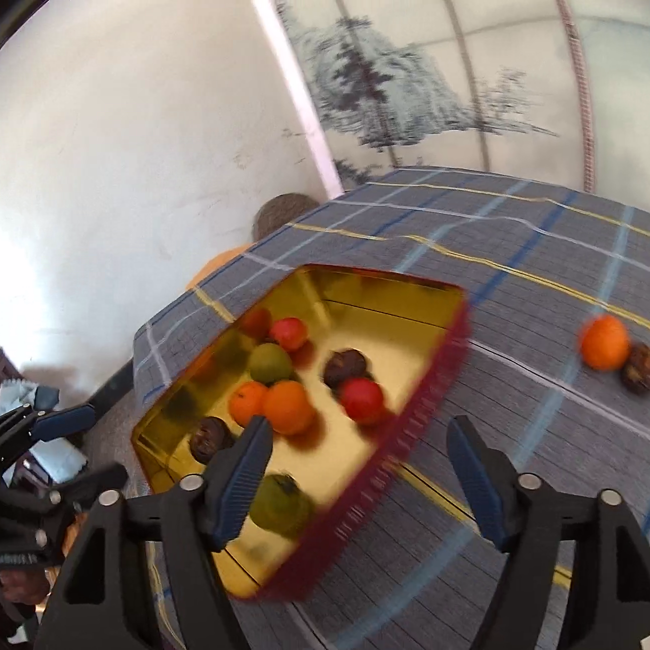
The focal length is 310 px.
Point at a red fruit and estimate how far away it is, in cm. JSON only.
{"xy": [362, 398], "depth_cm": 19.2}
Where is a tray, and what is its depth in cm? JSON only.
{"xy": [409, 323], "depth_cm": 26.0}
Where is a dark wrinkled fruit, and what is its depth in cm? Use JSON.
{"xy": [212, 436], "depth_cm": 20.0}
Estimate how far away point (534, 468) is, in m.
0.148
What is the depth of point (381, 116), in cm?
112.9
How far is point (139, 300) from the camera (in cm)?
131.6
